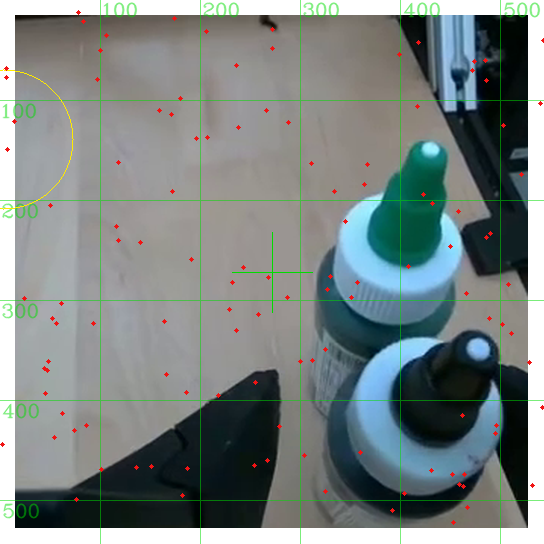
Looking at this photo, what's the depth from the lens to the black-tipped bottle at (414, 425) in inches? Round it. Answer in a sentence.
The camera sees the black-tipped bottle at (414, 425) at a depth of 3 inches.
